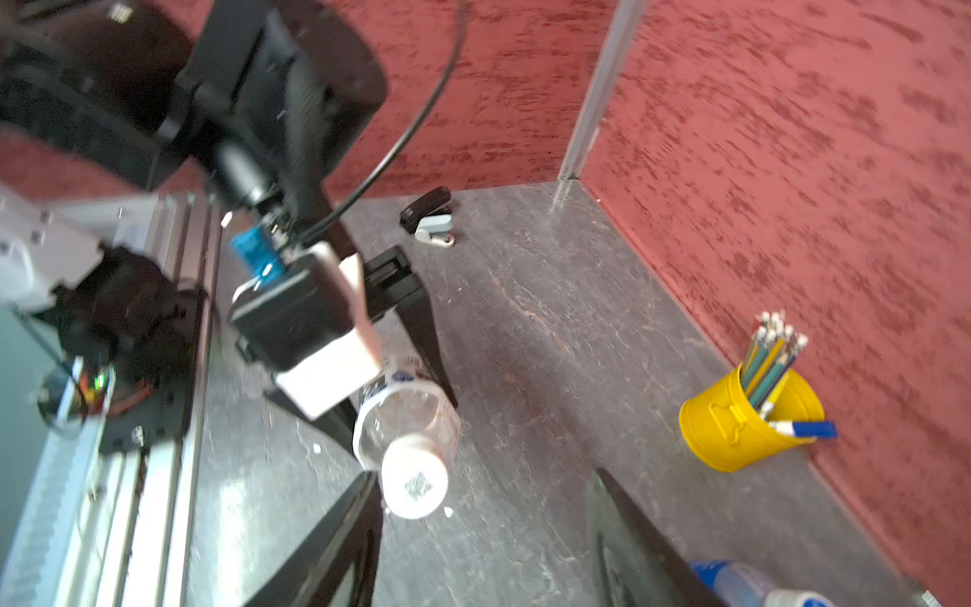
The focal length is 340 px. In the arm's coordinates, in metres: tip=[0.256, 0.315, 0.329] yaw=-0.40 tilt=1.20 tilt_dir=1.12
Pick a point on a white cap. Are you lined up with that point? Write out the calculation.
White cap: pixel (412, 464)
Where the gripper would land if lowered vertically: (431, 588)
Error right in the picture ≈ -0.022 m
Error up in the picture ≈ 0.022 m
Picture right, in the arm's axes = (cos(yaw), sin(yaw)) = (cos(-0.40), sin(-0.40)) = (0.921, -0.389)
Picture up, in the arm's axes = (-sin(yaw), cos(yaw)) = (0.389, 0.921)
Move = error right × picture right + error up × picture up = -0.022 × (0.921, -0.389) + 0.022 × (0.389, 0.921) = (-0.012, 0.029) m
New position = tip + move = (0.256, 0.315) + (-0.012, 0.029) = (0.244, 0.344) m
Distance to move = √((-0.012)² + 0.029²) = 0.031 m
Lined up (within 0.02 m)? 0.031 ≥ 0.02, so no
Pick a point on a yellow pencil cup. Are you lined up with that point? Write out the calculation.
Yellow pencil cup: pixel (730, 437)
Where the gripper would land if lowered vertically: (431, 588)
Error right in the picture ≈ 0.325 m
Error up in the picture ≈ 0.130 m
Picture right, in the arm's axes = (cos(yaw), sin(yaw)) = (cos(-0.40), sin(-0.40)) = (0.921, -0.389)
Picture up, in the arm's axes = (-sin(yaw), cos(yaw)) = (0.389, 0.921)
Move = error right × picture right + error up × picture up = 0.325 × (0.921, -0.389) + 0.130 × (0.389, 0.921) = (0.350, -0.007) m
New position = tip + move = (0.256, 0.315) + (0.350, -0.007) = (0.606, 0.308) m
Distance to move = √(0.350² + (-0.007)²) = 0.350 m
Lined up (within 0.02 m)? 0.350 ≥ 0.02, so no
